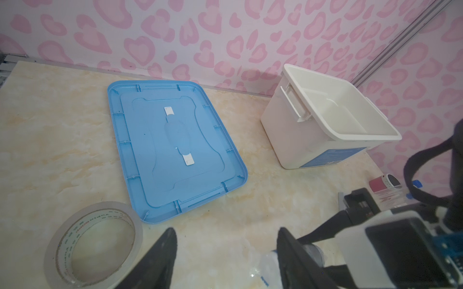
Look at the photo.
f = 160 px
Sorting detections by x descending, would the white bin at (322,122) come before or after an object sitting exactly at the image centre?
before

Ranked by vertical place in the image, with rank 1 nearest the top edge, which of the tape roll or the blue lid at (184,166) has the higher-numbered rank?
the tape roll

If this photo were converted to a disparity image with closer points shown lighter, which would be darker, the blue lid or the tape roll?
the blue lid

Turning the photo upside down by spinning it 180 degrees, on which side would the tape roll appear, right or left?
right

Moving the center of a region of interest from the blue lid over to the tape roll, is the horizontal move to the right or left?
left

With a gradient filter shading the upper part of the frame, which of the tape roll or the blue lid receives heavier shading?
the blue lid

